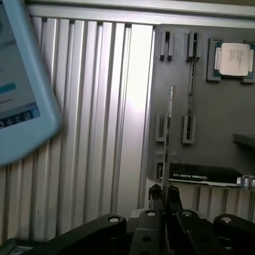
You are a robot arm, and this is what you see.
The tray at (237,113) is how far from the camera in mm?
Answer:
Its depth is about 299 mm.
What distance is the silver processor chip at (235,59) from the camera at in mm?
Answer:
Approximately 283 mm.
Estimate the camera's range to the surface at (24,1). I need it in mm.
Answer:
Estimated at 304 mm.
